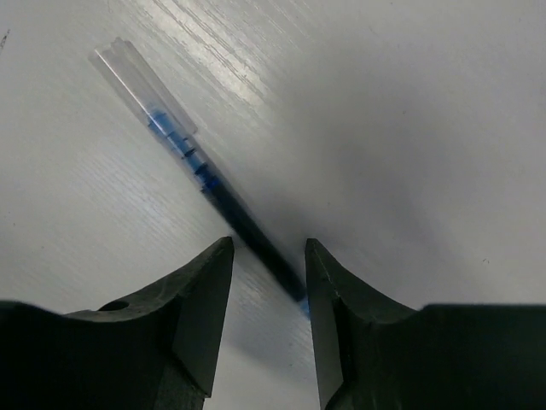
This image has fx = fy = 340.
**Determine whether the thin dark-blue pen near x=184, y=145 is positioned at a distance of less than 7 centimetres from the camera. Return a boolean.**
false

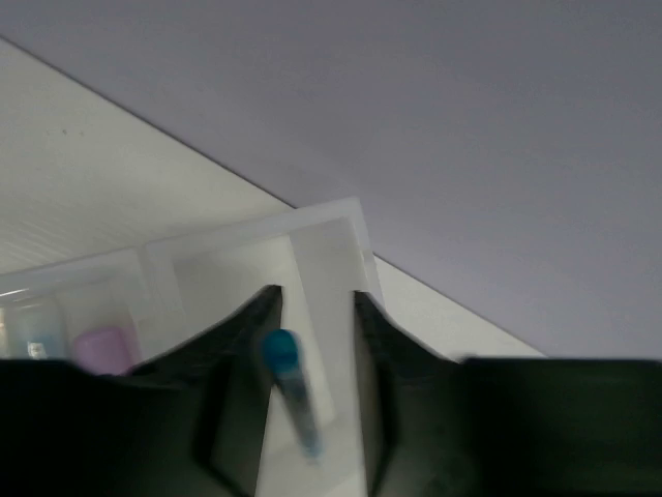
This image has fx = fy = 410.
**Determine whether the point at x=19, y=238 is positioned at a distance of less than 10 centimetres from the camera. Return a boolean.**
false

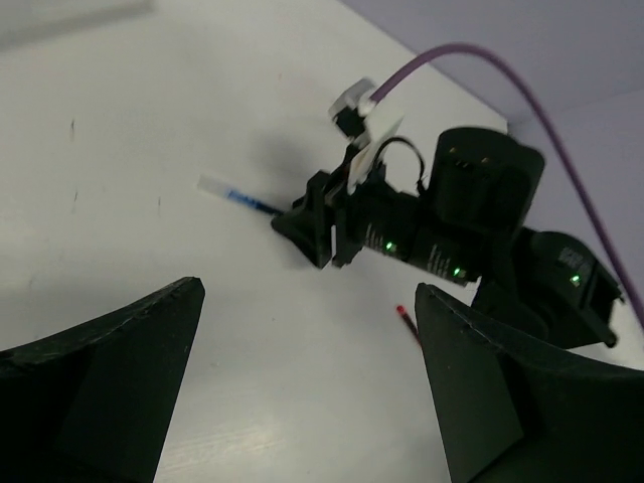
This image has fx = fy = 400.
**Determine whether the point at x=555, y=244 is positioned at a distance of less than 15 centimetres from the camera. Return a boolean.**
false

